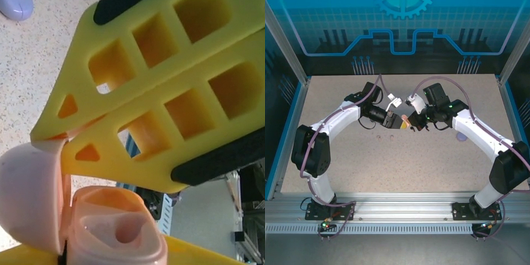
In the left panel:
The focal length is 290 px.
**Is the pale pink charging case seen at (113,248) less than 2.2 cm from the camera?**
no

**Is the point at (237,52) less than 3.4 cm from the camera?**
no

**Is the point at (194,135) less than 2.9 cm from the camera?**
no

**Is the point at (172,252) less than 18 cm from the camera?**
yes

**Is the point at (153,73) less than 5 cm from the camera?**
no

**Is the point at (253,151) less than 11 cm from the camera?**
yes

